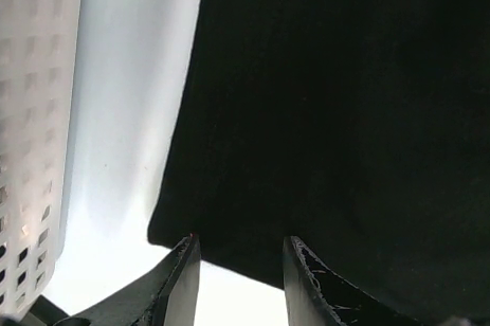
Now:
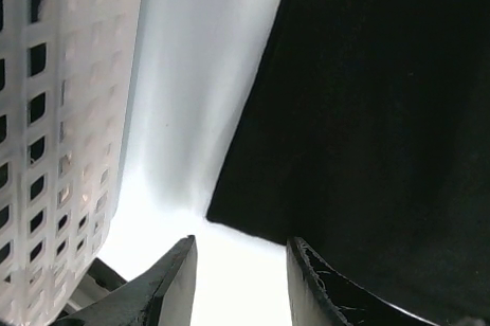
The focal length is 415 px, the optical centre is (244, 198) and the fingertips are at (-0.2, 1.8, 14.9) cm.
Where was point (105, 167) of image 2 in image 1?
[46, 205]
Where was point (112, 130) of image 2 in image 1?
[52, 171]
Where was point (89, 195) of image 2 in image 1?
[29, 229]
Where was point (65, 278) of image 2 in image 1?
[5, 310]
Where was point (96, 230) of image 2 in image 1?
[40, 265]
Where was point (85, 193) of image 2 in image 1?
[24, 226]
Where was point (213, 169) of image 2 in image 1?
[150, 201]
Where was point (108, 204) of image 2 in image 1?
[52, 242]
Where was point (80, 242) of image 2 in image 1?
[22, 275]
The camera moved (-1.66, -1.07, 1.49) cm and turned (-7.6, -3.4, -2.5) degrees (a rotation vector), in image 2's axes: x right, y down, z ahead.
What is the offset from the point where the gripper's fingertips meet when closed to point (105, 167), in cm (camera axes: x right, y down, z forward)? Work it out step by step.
Same point in image 1: (46, 205)
Lens distortion: small
With the camera's turn undone = (46, 205) rotated by (7.6, 3.4, 2.5) degrees = (75, 142)
Shift in x = 75 - 105 = -30 px
Pixels from centre = 75 - 244 = -169 px
Depth = (focal length * move right - pixels from centre * move ahead) / shift = (415 * (-1.66) - (-169) * 1.49) / (-30) = (-688.9 - (-251.81)) / (-30) = -437.09 / (-30) = 14.6 cm
Right of the camera = (x - centre x) * depth / focal length = (105 - 244) * 14.6 / 415 = -4.9 cm
Down from the camera = (y - centre y) * depth / focal length = (167 - 198) * 14.6 / 415 = -1.1 cm
Offset = (right, down, depth) - fingertips = (-4.9, -1.1, 14.6) - (-0.2, 1.8, 14.9) = (-4.7, -2.9, -0.3) cm
Would the fingertips close on that exact spot? no
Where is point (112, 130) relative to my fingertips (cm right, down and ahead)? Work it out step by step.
Same point in image 1: (52, 171)
Lens distortion: small
With the camera's turn undone = (52, 171) rotated by (7.6, 3.4, 2.5) degrees = (80, 108)
Shift in x = 80 - 112 = -32 px
Pixels from centre = 80 - 244 = -164 px
Depth = (focal length * move right - pixels from centre * move ahead) / shift = (415 * (-1.66) - (-164) * 1.49) / (-32) = (-688.9 - (-244.36)) / (-32) = -444.54 / (-32) = 13.9 cm
Right of the camera = (x - centre x) * depth / focal length = (112 - 244) * 13.9 / 415 = -4.4 cm
Down from the camera = (y - centre y) * depth / focal length = (130 - 198) * 13.9 / 415 = -2.3 cm
Offset = (right, down, depth) - fingertips = (-4.4, -2.3, 13.9) - (-0.2, 1.8, 14.9) = (-4.2, -4.1, -1.0) cm
Would the fingertips close on that exact spot? no
